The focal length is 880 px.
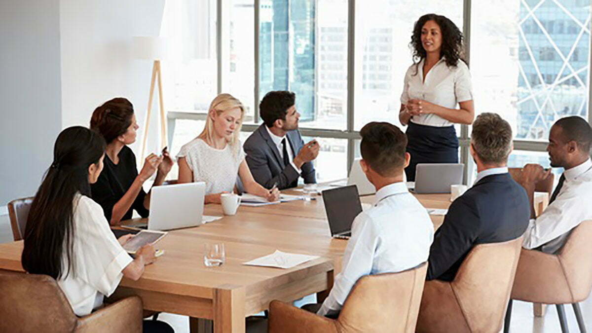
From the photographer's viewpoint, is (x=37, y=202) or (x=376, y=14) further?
(x=376, y=14)

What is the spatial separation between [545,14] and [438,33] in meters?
2.39

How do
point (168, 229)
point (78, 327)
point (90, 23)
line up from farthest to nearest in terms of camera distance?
point (90, 23) → point (168, 229) → point (78, 327)

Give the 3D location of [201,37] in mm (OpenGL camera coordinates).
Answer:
(-1075, 1465, -10062)

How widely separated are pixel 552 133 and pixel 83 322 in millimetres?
2512

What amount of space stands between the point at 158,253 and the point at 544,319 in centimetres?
269

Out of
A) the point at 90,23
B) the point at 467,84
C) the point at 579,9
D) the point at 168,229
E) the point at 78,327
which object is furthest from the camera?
the point at 90,23

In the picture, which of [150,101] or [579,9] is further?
[150,101]

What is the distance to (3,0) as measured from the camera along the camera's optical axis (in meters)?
8.40

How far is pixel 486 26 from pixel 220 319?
19.4ft

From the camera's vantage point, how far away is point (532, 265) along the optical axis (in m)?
4.14

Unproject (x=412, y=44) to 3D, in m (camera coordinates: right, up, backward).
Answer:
(0.82, 0.85, -6.19)

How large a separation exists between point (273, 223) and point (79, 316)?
1.35 m

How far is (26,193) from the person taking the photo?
8781 millimetres

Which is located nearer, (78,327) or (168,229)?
(78,327)

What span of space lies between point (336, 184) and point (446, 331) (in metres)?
2.25

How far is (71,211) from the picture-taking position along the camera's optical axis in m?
3.06

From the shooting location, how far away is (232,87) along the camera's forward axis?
10.1 meters

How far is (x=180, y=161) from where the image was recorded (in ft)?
16.4

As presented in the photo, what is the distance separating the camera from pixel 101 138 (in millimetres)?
3168

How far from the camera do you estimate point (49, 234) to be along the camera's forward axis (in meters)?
3.03

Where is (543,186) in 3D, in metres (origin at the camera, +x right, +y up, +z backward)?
(1.57, -0.13, -5.63)

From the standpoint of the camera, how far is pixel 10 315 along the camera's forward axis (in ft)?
9.86
